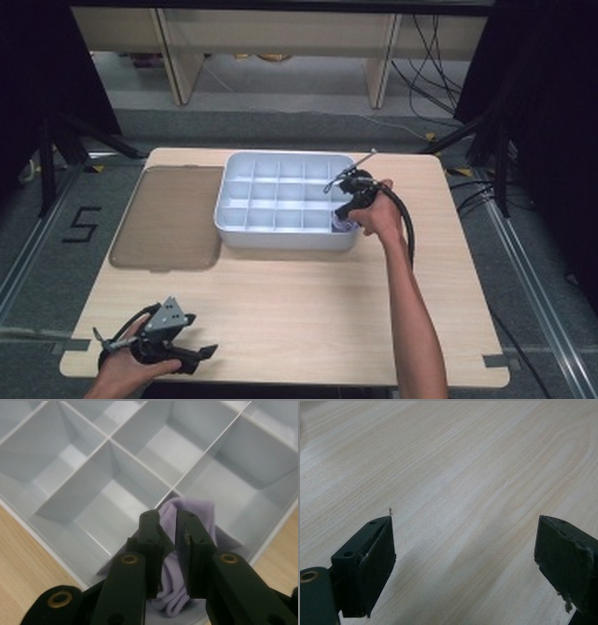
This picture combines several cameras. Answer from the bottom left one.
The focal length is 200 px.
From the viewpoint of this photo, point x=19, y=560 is 0.189 meters away.
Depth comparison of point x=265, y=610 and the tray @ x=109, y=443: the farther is the tray @ x=109, y=443.
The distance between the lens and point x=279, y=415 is 0.203 meters.
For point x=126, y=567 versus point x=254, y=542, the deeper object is point x=254, y=542.
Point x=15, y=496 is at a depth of 0.144 meters.
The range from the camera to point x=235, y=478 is 0.196 meters.
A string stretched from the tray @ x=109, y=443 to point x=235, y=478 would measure 0.124 meters.
